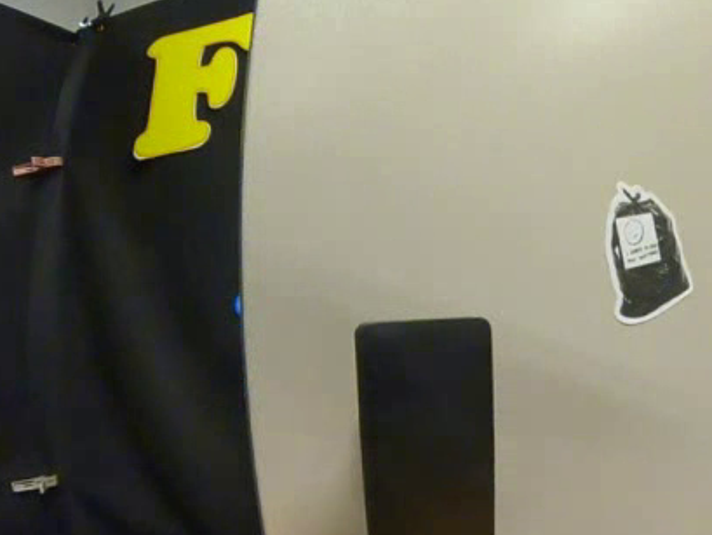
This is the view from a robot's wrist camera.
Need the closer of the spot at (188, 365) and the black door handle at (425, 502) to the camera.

The black door handle at (425, 502)

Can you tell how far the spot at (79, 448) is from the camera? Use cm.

98.1 cm

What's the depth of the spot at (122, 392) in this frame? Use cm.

96.5 cm

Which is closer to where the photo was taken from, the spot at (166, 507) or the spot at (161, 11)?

The spot at (166, 507)

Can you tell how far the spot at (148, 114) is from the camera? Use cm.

103.8 cm

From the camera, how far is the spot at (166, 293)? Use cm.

96.5 cm

